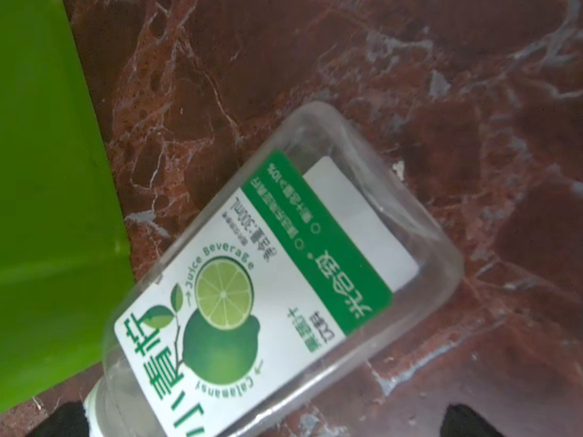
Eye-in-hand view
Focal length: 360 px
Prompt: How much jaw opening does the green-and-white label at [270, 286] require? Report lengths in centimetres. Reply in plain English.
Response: The green-and-white label at [270, 286] measures 5.2 centimeters across.

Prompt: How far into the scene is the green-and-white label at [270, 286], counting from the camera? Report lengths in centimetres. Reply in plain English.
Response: The green-and-white label at [270, 286] sits 10.9 centimeters from the camera.

